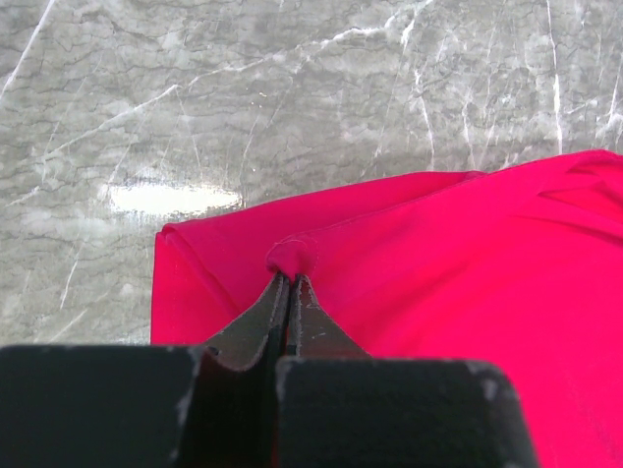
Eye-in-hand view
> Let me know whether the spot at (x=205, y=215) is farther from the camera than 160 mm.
yes
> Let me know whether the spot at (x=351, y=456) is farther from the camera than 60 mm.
no
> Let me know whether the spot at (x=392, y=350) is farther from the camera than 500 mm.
no
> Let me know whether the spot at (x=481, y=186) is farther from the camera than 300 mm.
no
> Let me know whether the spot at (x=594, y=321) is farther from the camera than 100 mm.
yes
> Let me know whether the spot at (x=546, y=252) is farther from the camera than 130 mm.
yes
